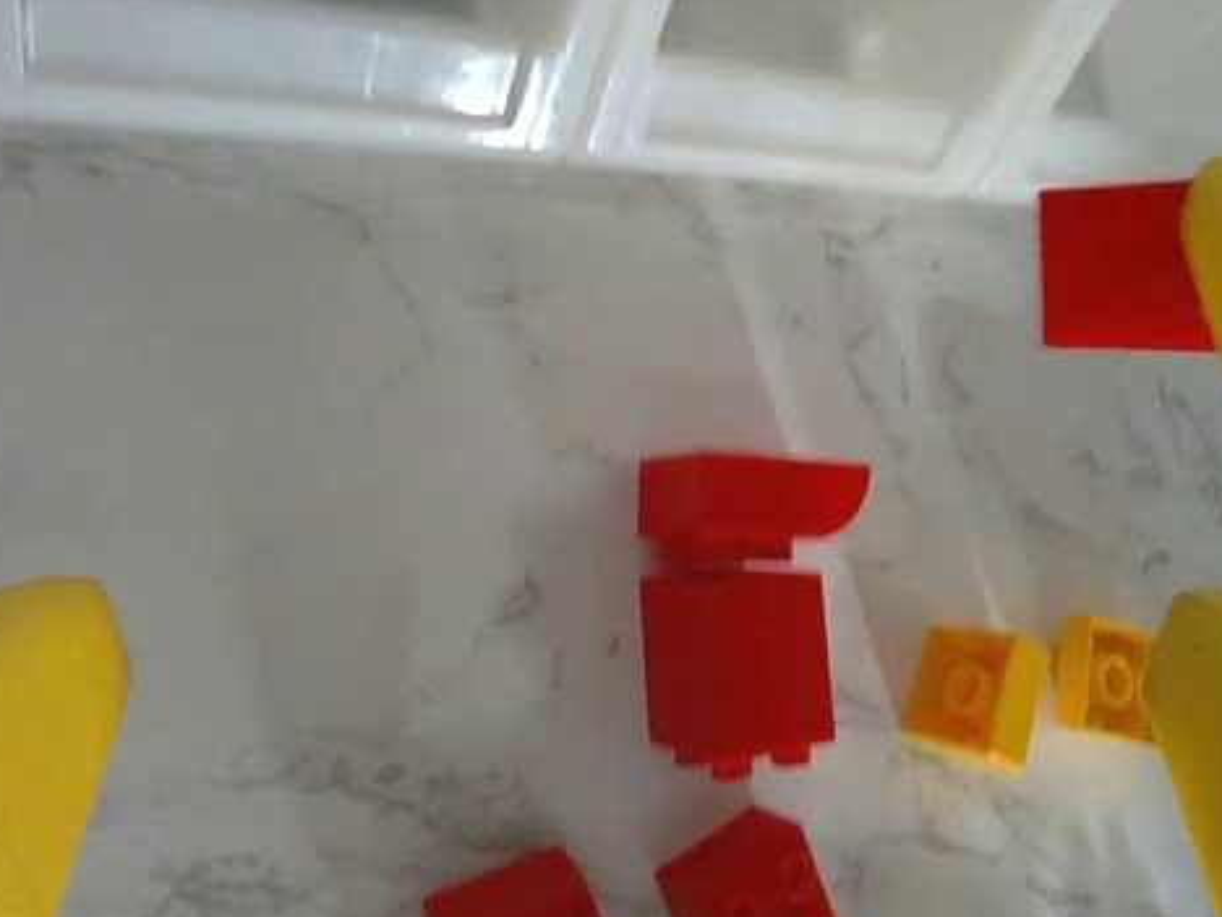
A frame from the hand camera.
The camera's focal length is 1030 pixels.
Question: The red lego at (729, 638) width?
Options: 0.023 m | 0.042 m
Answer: 0.042 m

